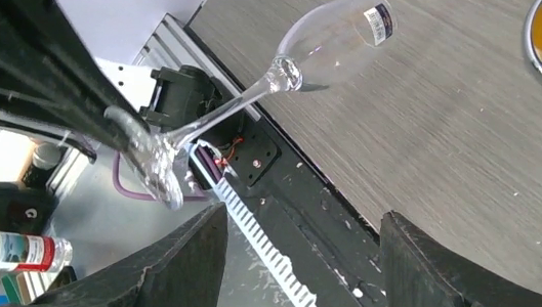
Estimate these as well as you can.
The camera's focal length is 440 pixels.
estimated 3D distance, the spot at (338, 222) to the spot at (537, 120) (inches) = 9.4
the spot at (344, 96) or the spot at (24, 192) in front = spot at (344, 96)
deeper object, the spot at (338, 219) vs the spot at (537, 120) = spot at (338, 219)
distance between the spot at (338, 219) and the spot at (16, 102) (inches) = 14.1
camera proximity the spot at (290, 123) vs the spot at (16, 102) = spot at (16, 102)
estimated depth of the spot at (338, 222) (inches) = 20.4
